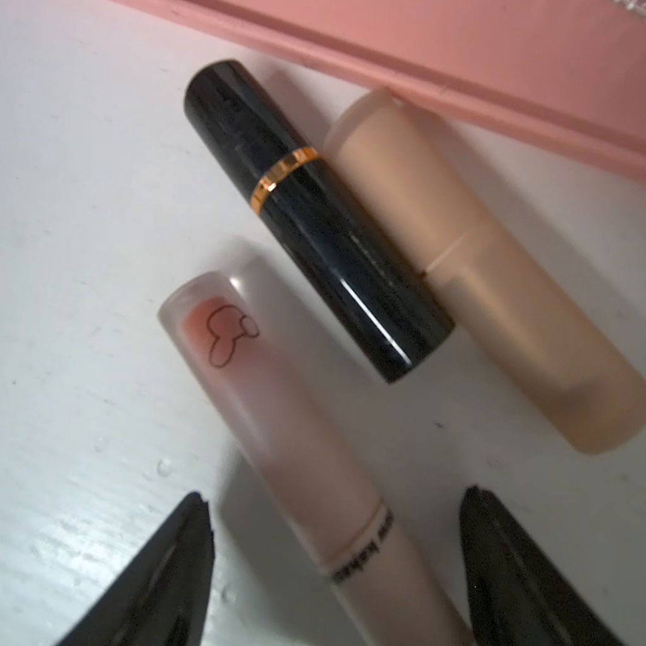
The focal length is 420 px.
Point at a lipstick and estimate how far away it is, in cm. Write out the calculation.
Position in the image: (370, 287)
Endpoints: (201, 69), (425, 357)
Span in pixels = √((425 - 201)² + (357 - 69)²) = 365 px
Actual span ≈ 7.8 cm
Depth = focal length · actual span / span in pixels = 420 · 7.8 / 365 = 9.0 cm
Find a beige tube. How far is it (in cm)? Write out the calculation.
Position in the image: (490, 285)
Endpoints: (341, 117), (629, 438)
Span in pixels = √((629 - 341)² + (438 - 117)²) = 431 px
Actual span ≈ 8.4 cm
Depth = focal length · actual span / span in pixels = 420 · 8.4 / 431 = 8.2 cm
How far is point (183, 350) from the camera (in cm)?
9.3
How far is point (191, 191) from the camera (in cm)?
11.2
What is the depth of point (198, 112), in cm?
9.7
